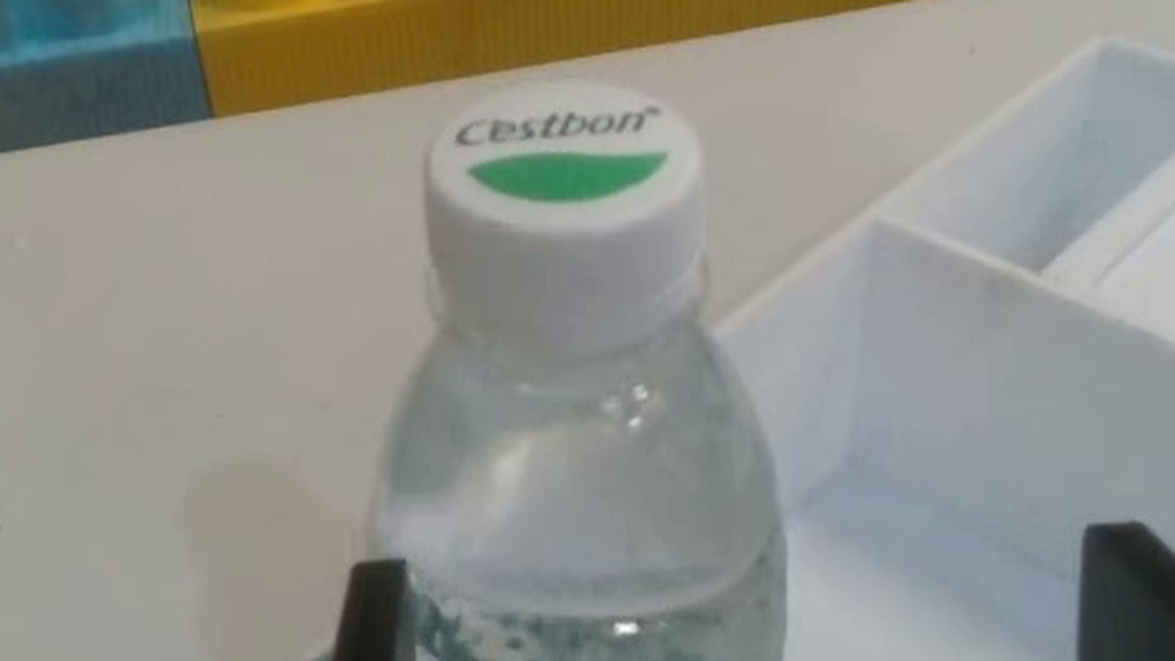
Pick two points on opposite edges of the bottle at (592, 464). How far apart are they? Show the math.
Actual span ≈ 5.0 cm
Endpoints: (382, 464), (770, 464)
Span in the image = 770 − 382 = 388 px
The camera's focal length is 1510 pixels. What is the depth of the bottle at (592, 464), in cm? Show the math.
Distance = focal length × actual span / span in the image = 1510 × 5.0 / 388 = 19.5 cm
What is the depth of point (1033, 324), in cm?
31.8
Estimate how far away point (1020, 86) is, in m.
0.521
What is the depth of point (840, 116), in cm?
51.3
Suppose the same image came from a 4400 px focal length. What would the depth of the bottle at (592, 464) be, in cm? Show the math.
Distance = focal length × actual span / span in the image = 4400 × 5.0 / 388 = 56.7 cm
